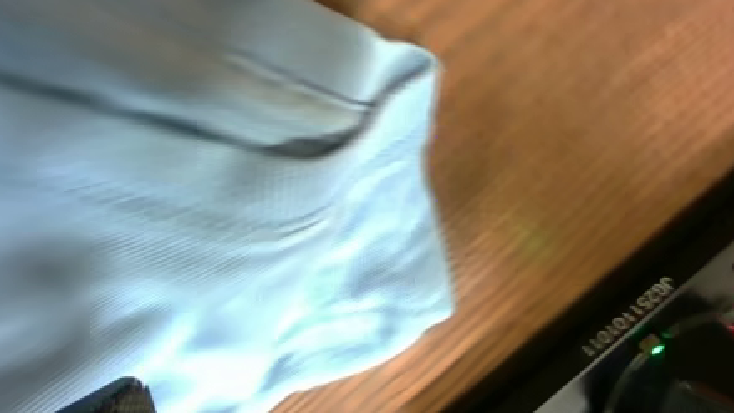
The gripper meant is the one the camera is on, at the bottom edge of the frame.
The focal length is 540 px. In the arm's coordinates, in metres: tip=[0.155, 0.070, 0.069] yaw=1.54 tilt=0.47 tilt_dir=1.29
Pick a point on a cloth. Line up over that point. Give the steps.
Cloth: at (156, 223)
Spot straight below the gripper: (289, 210)
Gap right in the image ~ -0.034 m
Gap up in the image ~ 0.006 m (measured in the arm's xy plane; from this camera angle, the point appears below the landing spot)
Image right, in the arm's axes = (cos(yaw), sin(yaw)) = (cos(1.54), sin(1.54)) = (0.031, 1.000)
Image up, in the arm's axes = (-sin(yaw), cos(yaw)) = (-1.000, 0.031)
Move = gap right * image right + gap up * image up = -0.034 * (0.031, 1.000) + 0.006 * (-1.000, 0.031) = (-0.007, -0.034) m
Target = tip + move = (0.155, 0.070) + (-0.007, -0.034) = (0.148, 0.036) m
Length of the move = sqrt((-0.007)**2 + (-0.034)**2) = 0.035 m
Lined up before moving (within 0.02 m)? 0.035 >= 0.02, so no
